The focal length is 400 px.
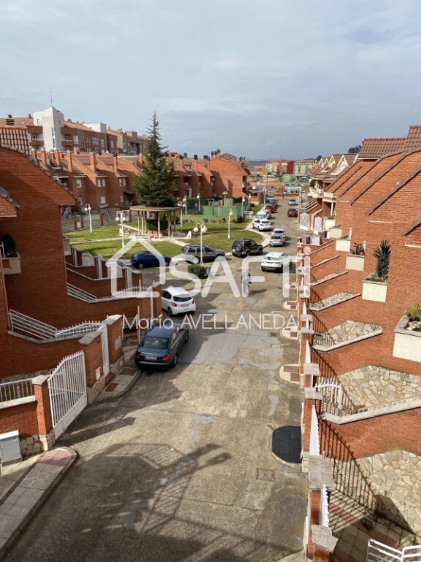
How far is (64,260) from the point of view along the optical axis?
1538cm

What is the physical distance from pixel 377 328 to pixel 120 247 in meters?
28.7

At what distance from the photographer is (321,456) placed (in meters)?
6.79

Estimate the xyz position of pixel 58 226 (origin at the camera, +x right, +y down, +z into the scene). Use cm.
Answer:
(-566, -205, 1484)

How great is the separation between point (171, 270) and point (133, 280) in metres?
9.40

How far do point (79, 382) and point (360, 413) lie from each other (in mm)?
7608

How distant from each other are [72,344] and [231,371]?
17.8ft

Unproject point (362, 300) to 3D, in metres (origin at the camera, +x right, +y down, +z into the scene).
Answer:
(5.38, 0.69, 14.06)

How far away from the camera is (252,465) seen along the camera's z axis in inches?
364

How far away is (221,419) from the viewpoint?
36.4 ft

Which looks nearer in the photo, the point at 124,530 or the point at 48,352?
the point at 124,530

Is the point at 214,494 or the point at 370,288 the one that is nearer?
the point at 214,494

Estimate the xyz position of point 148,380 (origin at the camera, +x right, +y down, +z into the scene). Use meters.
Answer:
(-2.09, 3.36, 13.41)

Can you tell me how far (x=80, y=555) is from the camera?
275 inches

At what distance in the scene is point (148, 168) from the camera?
4428 cm

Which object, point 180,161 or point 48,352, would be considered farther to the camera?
point 180,161

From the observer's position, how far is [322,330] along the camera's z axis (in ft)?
51.6

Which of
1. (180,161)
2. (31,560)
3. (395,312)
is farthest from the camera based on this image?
(180,161)

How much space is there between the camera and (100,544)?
7207mm

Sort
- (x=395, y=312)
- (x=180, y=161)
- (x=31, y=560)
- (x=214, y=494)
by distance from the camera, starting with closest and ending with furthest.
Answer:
(x=31, y=560) < (x=214, y=494) < (x=395, y=312) < (x=180, y=161)

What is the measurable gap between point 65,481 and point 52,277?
323 inches

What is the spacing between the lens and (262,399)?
12.1 metres

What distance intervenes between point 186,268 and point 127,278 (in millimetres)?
10596
